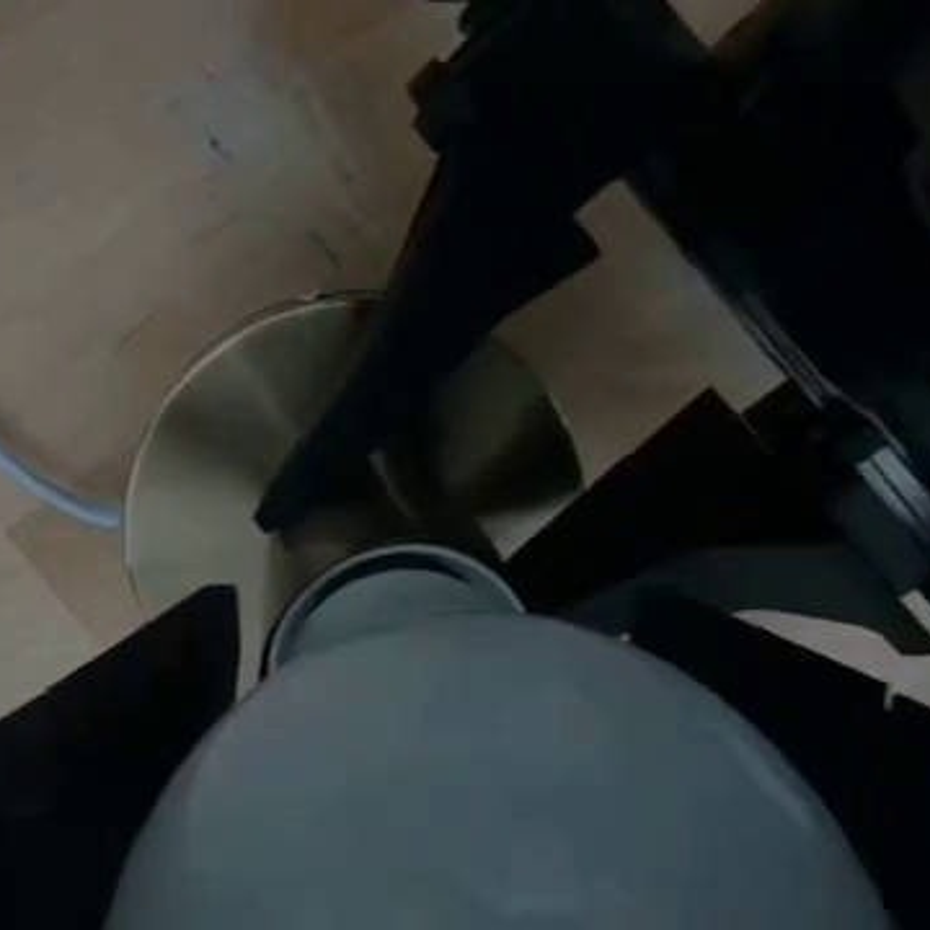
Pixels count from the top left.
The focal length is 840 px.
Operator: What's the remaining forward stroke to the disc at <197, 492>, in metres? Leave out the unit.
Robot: 0.061
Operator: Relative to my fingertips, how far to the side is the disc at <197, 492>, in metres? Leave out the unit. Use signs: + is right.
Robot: -0.042
